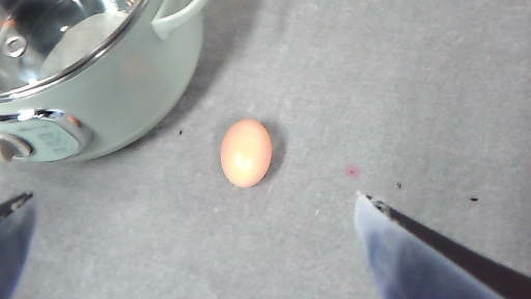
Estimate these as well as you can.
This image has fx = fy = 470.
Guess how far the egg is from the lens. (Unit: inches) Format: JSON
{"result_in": 14.9}
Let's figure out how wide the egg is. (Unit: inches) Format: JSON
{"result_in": 1.7}
